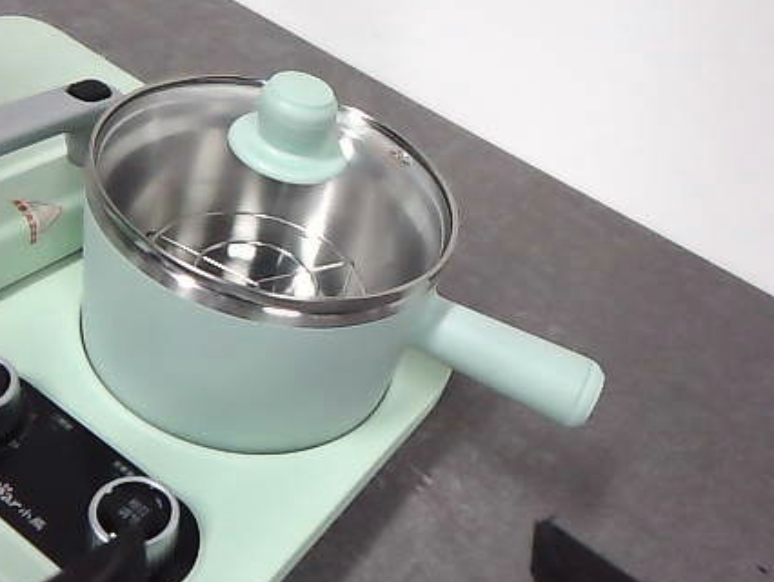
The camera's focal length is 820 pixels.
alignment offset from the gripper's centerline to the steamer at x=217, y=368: 4.8 cm left / 4.8 cm down
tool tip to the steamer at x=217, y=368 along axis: 19.2 cm
